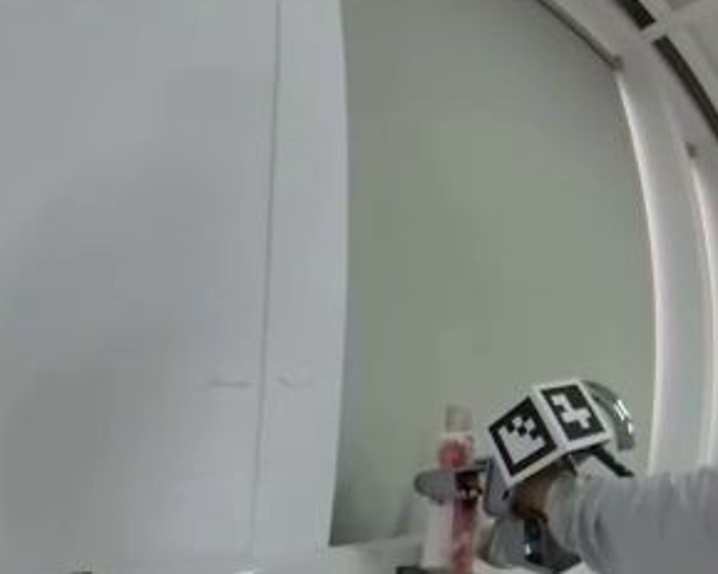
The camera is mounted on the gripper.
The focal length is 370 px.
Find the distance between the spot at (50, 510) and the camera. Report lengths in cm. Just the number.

22.4

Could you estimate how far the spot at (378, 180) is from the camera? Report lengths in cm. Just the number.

70.7

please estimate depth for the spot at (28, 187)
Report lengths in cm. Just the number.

29.1

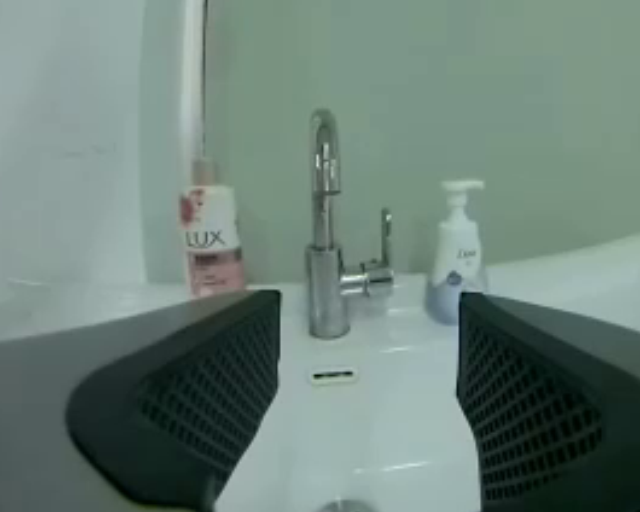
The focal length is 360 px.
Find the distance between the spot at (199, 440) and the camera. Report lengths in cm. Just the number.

8.1

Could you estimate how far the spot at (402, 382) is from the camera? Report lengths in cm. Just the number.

40.5

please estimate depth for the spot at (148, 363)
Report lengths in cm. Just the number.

6.7

